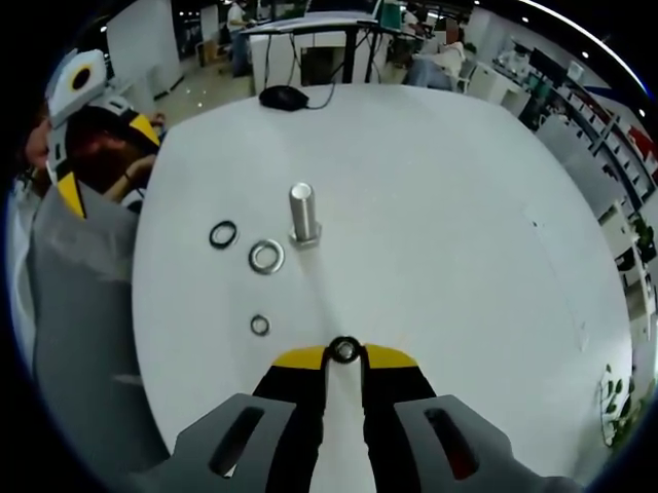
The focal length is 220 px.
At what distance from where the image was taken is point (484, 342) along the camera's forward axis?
6.86 inches

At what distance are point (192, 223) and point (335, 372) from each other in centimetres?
22.4

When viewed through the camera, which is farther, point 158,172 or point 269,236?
point 158,172

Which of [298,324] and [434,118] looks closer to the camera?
[298,324]

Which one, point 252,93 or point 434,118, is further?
point 252,93

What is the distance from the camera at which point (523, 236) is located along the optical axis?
243 millimetres

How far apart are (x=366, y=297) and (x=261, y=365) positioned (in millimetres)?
111

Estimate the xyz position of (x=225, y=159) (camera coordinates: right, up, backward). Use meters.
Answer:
(-0.162, 0.133, -0.270)

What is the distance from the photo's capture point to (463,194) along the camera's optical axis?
0.27 meters

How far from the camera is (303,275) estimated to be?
0.651 feet

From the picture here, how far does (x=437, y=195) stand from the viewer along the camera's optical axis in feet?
0.85

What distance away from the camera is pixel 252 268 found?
7.81 inches

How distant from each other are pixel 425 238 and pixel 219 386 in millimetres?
254

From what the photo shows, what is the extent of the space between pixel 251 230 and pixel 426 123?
37.7 centimetres

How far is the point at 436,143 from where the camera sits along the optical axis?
0.32 m

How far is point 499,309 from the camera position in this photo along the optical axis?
0.628ft

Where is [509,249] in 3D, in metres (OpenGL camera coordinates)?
(0.237, 0.002, -0.230)
